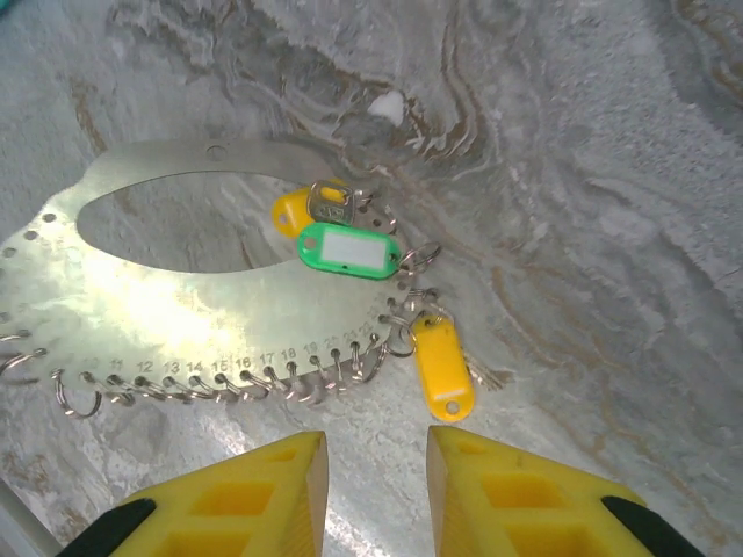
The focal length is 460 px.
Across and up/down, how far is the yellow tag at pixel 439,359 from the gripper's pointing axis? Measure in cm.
right 2.9cm, then down 4.7cm

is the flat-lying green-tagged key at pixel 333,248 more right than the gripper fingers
no

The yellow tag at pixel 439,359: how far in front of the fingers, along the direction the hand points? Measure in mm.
99mm

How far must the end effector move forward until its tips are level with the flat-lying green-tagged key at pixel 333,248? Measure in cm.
12.7cm

